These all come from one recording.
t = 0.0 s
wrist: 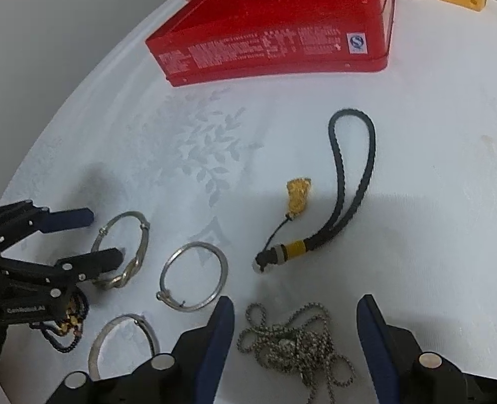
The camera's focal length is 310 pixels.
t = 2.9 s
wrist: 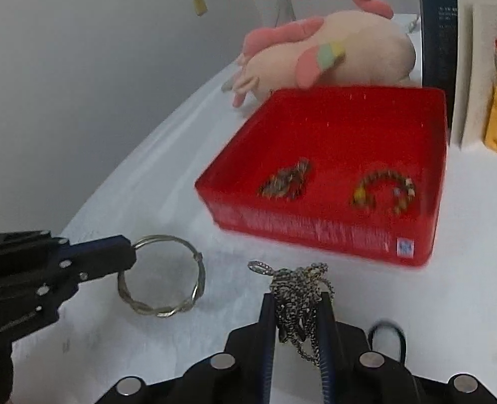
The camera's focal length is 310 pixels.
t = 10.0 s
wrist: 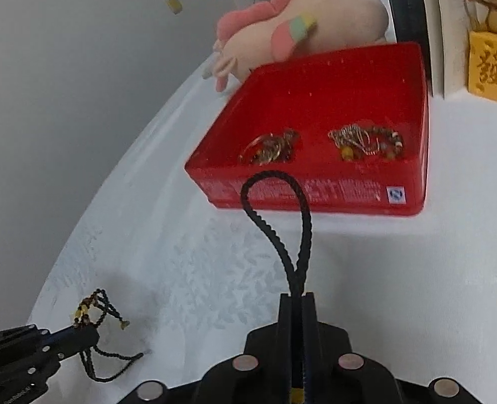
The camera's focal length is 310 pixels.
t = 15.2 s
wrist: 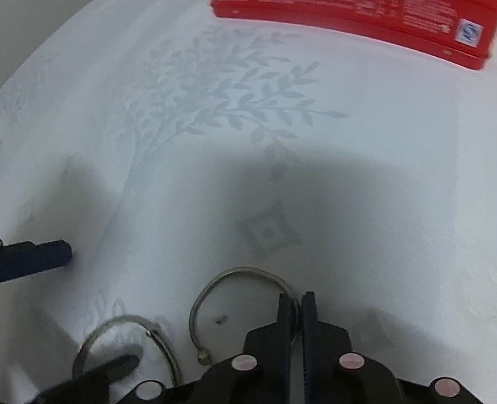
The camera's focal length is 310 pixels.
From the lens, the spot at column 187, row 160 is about 0.172 meters away.
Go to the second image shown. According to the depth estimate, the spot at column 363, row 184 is 0.327 meters from the camera.
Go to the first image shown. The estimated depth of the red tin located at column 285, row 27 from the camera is 0.229 meters.
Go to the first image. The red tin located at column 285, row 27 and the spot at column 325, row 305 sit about 0.216 meters from each other.
